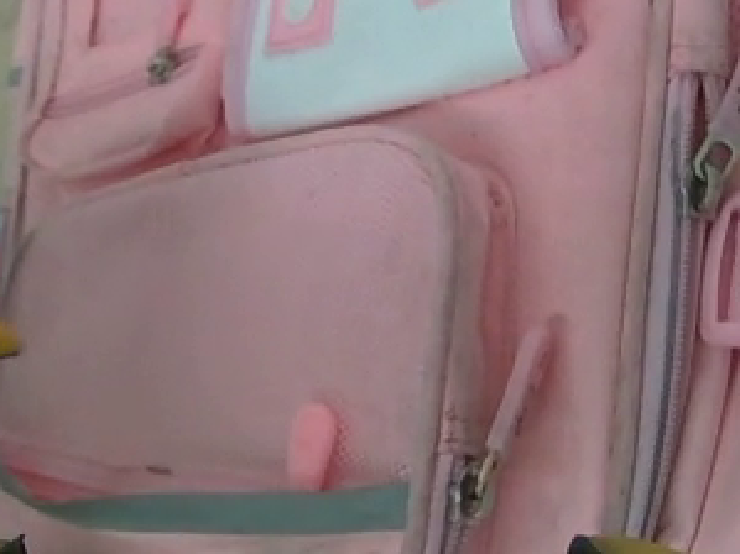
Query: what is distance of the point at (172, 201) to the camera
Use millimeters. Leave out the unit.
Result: 305
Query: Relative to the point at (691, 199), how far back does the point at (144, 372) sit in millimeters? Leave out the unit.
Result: 73
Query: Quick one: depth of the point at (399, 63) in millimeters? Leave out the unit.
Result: 259
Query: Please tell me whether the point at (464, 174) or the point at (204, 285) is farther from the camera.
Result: point at (204, 285)
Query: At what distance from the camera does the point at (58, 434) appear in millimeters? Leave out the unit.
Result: 307
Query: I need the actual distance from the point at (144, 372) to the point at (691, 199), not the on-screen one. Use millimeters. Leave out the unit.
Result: 161
